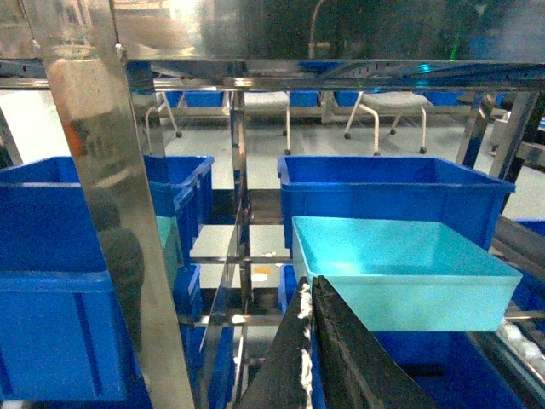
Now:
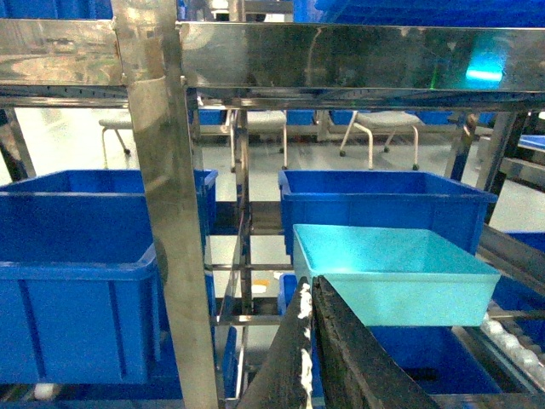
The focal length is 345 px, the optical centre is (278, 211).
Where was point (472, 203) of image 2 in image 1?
[487, 193]
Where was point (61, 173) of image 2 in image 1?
[49, 160]
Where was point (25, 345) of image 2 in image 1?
out of view
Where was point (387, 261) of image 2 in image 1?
[394, 256]
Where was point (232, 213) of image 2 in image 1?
[229, 201]
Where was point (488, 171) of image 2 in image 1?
[503, 157]
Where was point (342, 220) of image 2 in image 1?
[346, 212]
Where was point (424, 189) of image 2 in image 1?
[434, 177]
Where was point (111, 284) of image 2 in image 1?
[77, 296]
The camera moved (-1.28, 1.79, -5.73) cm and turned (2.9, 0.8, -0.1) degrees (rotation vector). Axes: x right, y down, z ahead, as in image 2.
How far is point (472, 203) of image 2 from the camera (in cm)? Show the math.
Match in image 1: (487, 193)
Lens distortion: small
With the camera's turn undone = (487, 193) rotated by (-2.9, -0.8, 0.1) degrees = (480, 211)
Shift in x = 480 - 472 = 8 px, too small to triangulate
Depth ~ 76.4 cm
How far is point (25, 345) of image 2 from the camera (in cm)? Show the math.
Match in image 1: out of view, so can't triangulate
Depth ~ 40.8 cm
